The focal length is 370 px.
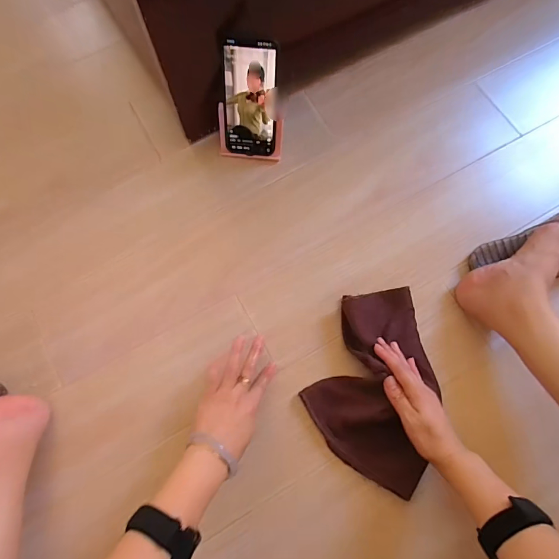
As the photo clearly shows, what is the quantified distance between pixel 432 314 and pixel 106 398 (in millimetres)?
471

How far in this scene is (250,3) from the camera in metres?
0.525

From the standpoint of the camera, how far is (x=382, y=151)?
0.613 m

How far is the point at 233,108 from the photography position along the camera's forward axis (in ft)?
1.813

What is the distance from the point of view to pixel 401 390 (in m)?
0.459

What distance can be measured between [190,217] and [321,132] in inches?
10.34

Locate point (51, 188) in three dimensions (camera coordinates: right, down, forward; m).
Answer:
(-0.356, -0.142, 0.585)

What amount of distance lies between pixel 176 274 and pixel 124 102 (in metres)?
0.330

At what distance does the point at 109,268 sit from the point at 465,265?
53.0cm

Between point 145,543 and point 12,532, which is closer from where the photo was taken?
point 145,543

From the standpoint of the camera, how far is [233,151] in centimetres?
60.3

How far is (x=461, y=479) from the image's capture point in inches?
15.40

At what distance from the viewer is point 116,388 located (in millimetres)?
509

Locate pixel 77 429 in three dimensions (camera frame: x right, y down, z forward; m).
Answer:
(-0.264, 0.195, 0.489)

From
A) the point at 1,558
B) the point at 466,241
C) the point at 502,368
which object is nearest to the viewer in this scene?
the point at 1,558

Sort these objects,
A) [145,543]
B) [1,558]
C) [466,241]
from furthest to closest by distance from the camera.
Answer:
1. [466,241]
2. [1,558]
3. [145,543]

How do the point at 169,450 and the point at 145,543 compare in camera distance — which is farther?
the point at 169,450

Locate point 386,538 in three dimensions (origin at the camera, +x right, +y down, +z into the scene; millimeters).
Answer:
(133, 322, 465)

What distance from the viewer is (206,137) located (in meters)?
0.623

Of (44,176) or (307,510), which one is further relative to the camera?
(44,176)

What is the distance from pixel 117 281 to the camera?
1.789ft

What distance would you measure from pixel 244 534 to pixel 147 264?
0.385 m

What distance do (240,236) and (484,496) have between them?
0.432 meters
